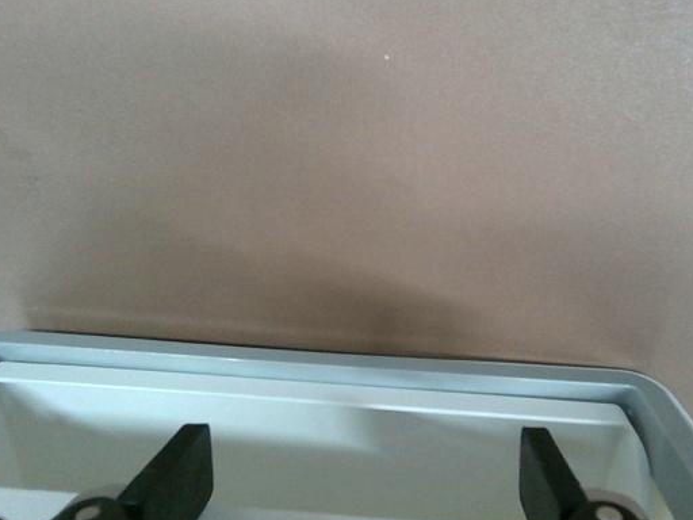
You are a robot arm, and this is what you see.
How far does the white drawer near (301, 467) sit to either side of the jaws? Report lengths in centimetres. Roughly 2.8 centimetres left.
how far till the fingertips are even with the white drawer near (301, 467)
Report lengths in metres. 0.036 metres more.
